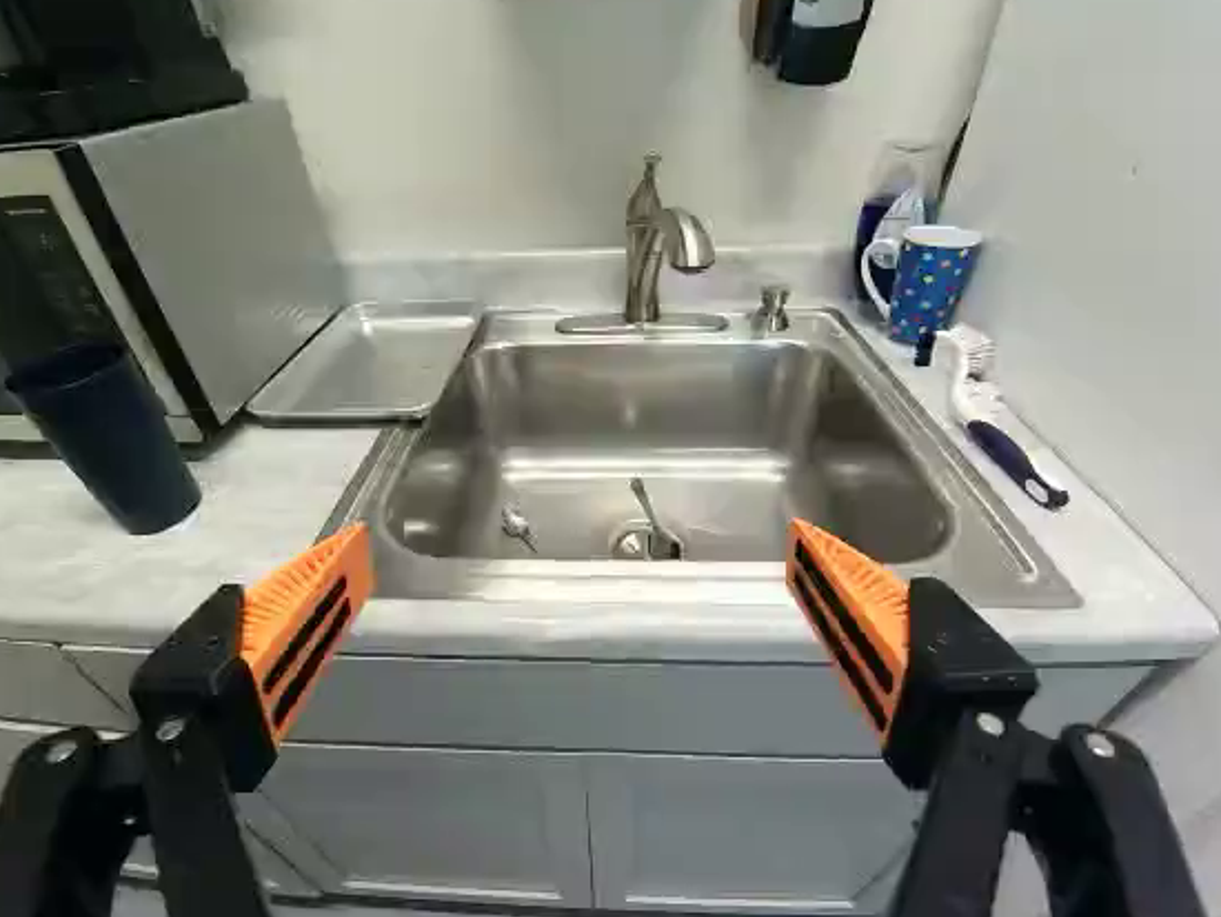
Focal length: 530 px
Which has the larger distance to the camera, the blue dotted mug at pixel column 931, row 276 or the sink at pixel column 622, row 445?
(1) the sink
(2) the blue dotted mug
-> (1)
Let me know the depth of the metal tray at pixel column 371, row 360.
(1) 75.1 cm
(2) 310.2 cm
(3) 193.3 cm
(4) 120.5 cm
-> (1)
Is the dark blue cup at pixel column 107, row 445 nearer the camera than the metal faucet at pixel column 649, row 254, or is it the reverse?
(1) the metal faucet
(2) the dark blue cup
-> (2)
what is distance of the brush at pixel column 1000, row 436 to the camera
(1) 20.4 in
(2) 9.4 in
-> (1)
